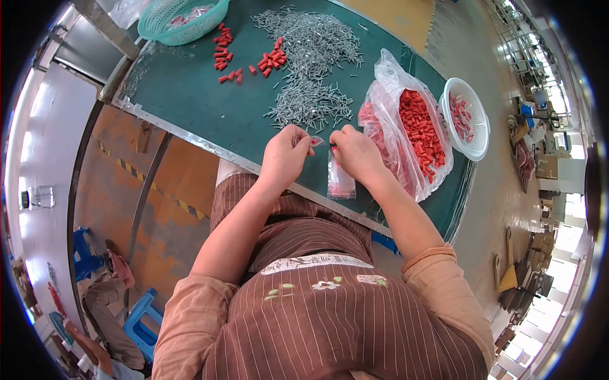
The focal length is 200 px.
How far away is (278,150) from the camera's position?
29.0 centimetres

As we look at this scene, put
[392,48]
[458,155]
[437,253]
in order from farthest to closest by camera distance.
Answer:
[458,155] > [392,48] > [437,253]

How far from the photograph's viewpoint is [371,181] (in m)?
0.32

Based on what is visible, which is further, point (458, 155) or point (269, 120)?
point (458, 155)

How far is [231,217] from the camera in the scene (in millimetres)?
285

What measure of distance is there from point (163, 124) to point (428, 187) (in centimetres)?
67.6

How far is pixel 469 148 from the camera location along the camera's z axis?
49.1cm

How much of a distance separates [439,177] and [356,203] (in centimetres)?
24.6

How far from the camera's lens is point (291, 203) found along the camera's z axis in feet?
1.35

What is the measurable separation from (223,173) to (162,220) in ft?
3.21

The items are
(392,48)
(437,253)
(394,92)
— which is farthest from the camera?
(392,48)

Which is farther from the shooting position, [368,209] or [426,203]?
[426,203]

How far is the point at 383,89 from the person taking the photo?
1.155ft

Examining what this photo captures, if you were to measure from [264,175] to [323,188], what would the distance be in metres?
0.18

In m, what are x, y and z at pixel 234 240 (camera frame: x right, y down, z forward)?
(-0.103, 0.071, 0.276)

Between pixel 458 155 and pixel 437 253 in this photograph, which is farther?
pixel 458 155

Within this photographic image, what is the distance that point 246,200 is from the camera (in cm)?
28.3

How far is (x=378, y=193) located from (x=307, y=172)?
0.16m

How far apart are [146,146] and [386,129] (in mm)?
1188

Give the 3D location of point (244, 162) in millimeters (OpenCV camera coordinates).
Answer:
(-124, -65, 401)

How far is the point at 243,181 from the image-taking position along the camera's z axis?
1.380 feet

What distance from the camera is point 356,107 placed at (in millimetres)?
428

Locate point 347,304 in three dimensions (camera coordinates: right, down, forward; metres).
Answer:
(0.047, 0.117, 0.177)
